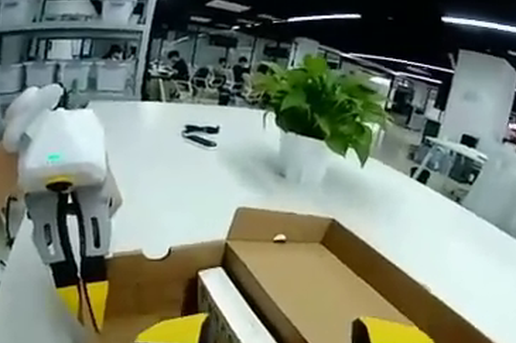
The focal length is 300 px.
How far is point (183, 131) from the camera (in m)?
1.033
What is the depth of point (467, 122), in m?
4.311
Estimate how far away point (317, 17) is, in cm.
472.8
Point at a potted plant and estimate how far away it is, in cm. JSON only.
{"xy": [323, 109], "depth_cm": 67.9}
